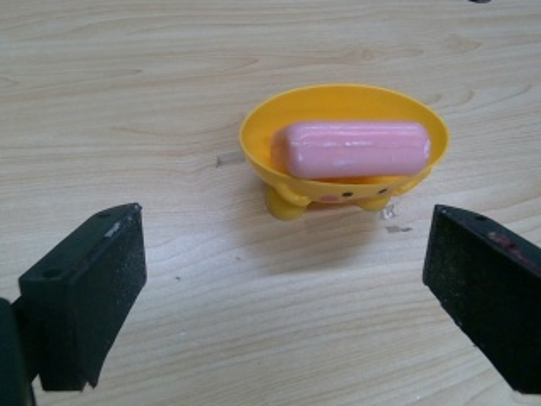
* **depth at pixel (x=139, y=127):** 27 centimeters.
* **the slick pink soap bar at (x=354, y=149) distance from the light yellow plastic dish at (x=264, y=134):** 6 centimeters.
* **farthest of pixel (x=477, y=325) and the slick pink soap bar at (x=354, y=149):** The slick pink soap bar at (x=354, y=149).
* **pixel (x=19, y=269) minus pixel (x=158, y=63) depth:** -10 centimeters.
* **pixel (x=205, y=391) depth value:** 19 centimeters.
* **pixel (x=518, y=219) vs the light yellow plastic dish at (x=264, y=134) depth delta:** 5 centimeters.
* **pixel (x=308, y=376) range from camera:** 20 centimeters.
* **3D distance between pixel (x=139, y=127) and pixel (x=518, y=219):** 28 centimeters.
